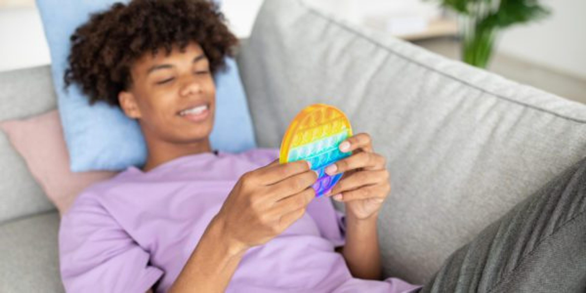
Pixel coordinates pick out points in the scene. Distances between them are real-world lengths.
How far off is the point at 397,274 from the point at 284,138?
586mm

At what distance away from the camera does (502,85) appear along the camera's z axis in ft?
4.18

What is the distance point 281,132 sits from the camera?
5.45 ft

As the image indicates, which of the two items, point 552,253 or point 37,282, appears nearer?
point 552,253

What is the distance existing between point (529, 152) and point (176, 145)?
0.84 m

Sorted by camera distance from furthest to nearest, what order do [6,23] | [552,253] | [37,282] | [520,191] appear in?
[6,23]
[37,282]
[520,191]
[552,253]

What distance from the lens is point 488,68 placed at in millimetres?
4047

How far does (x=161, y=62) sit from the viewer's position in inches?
54.4

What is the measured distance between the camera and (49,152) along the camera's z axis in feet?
4.96

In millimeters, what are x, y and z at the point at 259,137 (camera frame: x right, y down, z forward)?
(-105, -29, 1761)

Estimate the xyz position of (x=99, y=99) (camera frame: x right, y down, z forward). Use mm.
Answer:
(-518, -126, 1511)

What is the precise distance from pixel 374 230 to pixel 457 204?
0.61 ft

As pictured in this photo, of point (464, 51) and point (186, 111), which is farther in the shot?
point (464, 51)

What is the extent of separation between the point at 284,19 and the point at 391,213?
2.28 ft

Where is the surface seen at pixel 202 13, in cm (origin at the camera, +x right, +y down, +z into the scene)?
(-25, -37, 157)

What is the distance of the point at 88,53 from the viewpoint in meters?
1.46

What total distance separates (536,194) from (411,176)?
13.3 inches

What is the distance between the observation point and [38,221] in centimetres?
155

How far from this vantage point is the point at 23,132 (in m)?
1.49

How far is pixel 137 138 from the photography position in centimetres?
156

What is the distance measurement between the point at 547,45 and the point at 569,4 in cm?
33

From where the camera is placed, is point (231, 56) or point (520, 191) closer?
point (520, 191)

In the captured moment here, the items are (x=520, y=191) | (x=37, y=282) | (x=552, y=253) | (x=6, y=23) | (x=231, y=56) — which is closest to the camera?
(x=552, y=253)
